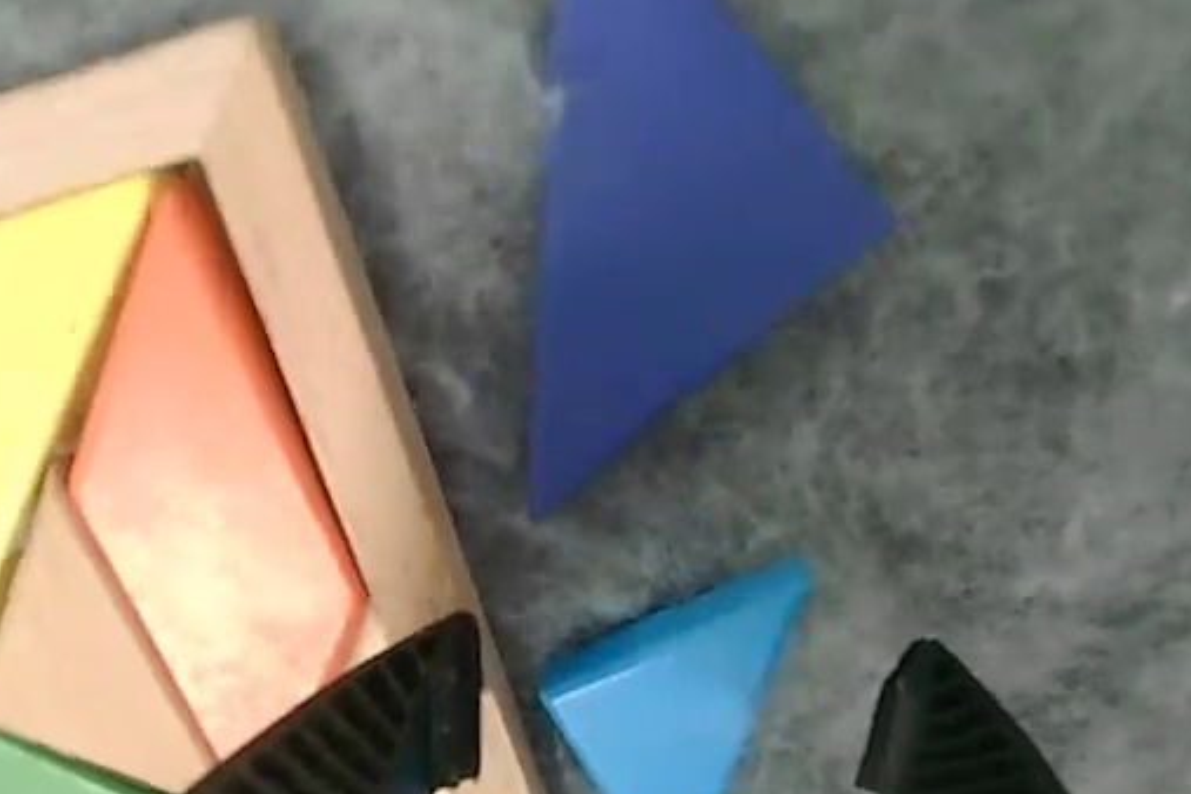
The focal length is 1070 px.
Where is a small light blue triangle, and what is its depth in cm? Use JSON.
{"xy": [680, 708], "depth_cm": 12.5}
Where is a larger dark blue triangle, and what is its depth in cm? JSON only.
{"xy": [680, 273], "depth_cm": 10.7}
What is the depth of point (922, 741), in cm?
10.0
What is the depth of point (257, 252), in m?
0.11
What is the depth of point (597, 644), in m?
0.13
